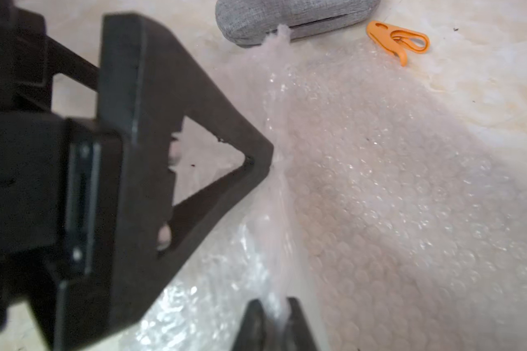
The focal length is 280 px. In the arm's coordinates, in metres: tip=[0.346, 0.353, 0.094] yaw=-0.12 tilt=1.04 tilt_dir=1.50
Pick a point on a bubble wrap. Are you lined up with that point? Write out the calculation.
Bubble wrap: at (471, 303)
Where the gripper would land, going straight down: (269, 324)
Gap right in the picture ≈ 0.113 m
Gap up in the picture ≈ 0.018 m
Picture right, in the arm's axes = (cos(yaw), sin(yaw)) = (cos(-0.12), sin(-0.12)) = (0.993, -0.120)
Picture up, in the arm's axes = (-sin(yaw), cos(yaw)) = (0.120, 0.993)
Move = gap right × picture right + gap up × picture up = 0.113 × (0.993, -0.120) + 0.018 × (0.120, 0.993) = (0.114, 0.004) m
Goal = tip + move = (0.346, 0.353) + (0.114, 0.004) = (0.460, 0.357) m
Distance to move = √(0.114² + 0.004²) = 0.114 m
Lined up (within 0.02 m)? 0.114 ≥ 0.02, so no
